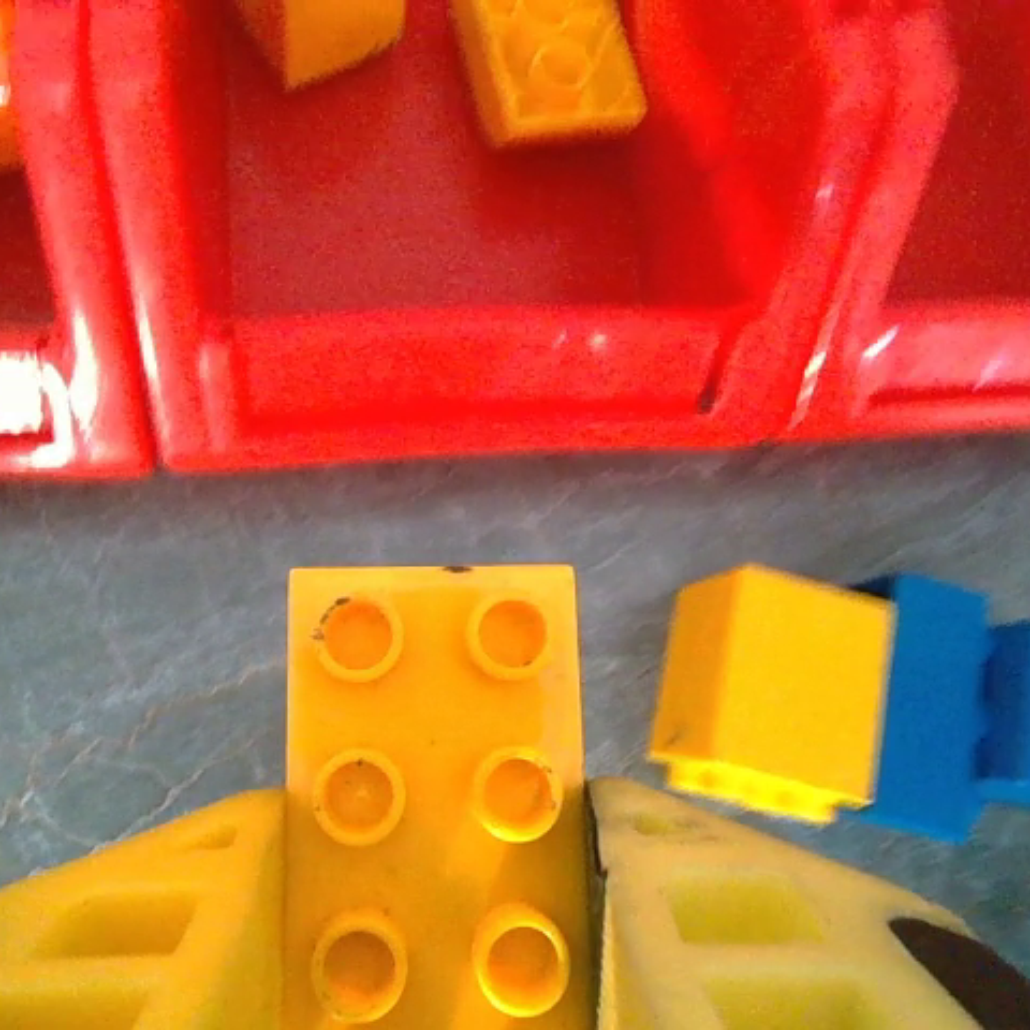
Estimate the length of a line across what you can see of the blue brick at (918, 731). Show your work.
Real size ~ 4.8 cm
Edges: (914, 832), (925, 579)
Size in the image = sqrt((925 - 914)**2 + (832 - 579)**2) = 253 px
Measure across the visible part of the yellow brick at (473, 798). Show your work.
Real size ~ 3.0 cm
Edges: (288, 798), (582, 798)
Size in the image = 582 - 288 = 294 px
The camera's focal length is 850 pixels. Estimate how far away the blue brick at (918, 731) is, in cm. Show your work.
Distance = focal length * real size / size in the image = 850 * 4.8 / 253 = 16.1 cm
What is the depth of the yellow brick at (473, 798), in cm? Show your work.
Distance = focal length * real size / size in the image = 850 * 3.0 / 294 = 8.7 cm
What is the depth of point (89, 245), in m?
0.12
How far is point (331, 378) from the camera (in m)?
0.15
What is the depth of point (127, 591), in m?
0.18
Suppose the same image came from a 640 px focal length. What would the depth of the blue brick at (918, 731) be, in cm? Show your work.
Distance = focal length * real size / size in the image = 640 * 4.8 / 253 = 12.1 cm
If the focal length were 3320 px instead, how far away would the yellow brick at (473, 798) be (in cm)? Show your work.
Distance = focal length * real size / size in the image = 3320 * 3.0 / 294 = 33.9 cm
